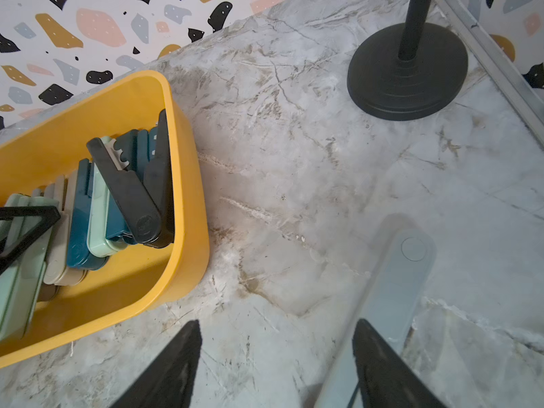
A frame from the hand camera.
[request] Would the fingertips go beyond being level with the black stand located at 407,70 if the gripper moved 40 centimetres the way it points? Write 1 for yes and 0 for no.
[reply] 1
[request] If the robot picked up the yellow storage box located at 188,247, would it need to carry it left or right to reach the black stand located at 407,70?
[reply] right
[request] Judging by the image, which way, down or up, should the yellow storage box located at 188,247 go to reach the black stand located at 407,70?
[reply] up
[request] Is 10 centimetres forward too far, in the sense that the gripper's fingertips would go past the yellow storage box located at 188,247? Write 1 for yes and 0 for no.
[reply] 1
